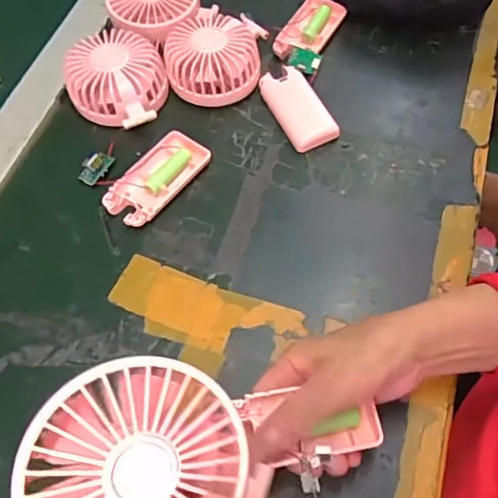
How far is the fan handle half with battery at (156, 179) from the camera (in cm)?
46.1
